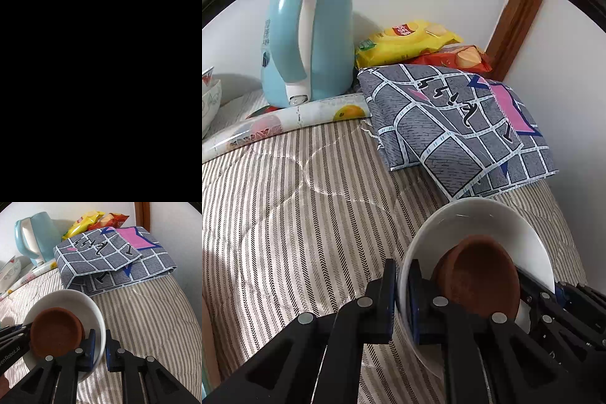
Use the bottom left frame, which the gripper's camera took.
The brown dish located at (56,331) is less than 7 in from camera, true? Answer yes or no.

yes

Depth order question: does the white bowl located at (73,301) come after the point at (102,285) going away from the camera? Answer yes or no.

no

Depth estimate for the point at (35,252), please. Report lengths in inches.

8.6 in

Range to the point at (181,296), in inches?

6.1 in

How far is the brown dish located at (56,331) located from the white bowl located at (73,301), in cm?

4.8 cm

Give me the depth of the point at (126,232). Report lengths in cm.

19.0 cm

